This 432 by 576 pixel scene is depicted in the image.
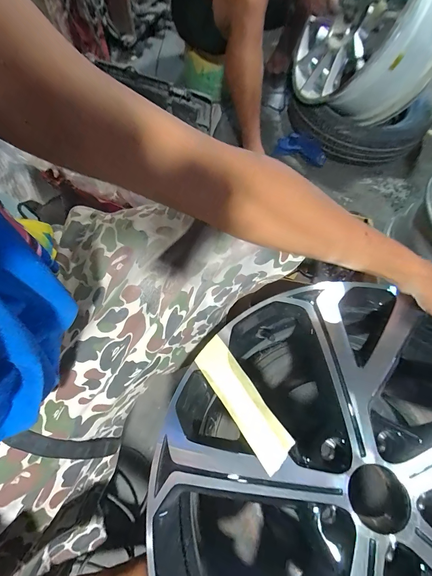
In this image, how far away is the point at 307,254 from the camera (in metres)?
0.31

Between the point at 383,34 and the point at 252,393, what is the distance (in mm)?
1092

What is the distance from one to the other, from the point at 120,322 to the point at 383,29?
3.614 feet

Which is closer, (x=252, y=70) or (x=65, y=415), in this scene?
(x=65, y=415)

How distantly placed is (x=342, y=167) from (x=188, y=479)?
118.5 centimetres

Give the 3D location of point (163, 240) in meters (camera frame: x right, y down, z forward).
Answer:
(-0.066, -0.059, 0.333)

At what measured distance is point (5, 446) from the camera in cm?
31.6

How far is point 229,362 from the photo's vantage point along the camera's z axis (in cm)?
37.1

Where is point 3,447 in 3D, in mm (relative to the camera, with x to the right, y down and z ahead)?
(-251, 188, 315)

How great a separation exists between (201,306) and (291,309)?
0.14 m

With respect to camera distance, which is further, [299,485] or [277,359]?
[277,359]

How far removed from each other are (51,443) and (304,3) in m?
1.17

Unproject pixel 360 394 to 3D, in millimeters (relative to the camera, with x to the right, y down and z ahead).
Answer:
(191, 141, 354)

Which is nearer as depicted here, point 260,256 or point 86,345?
point 86,345

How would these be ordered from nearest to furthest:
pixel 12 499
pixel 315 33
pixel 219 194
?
pixel 219 194, pixel 12 499, pixel 315 33

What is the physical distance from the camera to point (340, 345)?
1.229ft

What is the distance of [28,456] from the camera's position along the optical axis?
0.32 m

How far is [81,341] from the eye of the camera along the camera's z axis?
1.032 ft

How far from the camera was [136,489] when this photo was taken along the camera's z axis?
61.5cm

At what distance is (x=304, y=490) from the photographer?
315 millimetres

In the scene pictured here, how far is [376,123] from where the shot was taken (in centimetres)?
98.4

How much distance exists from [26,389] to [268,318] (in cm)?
30.8

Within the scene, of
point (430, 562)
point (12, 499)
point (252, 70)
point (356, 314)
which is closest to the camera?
point (430, 562)
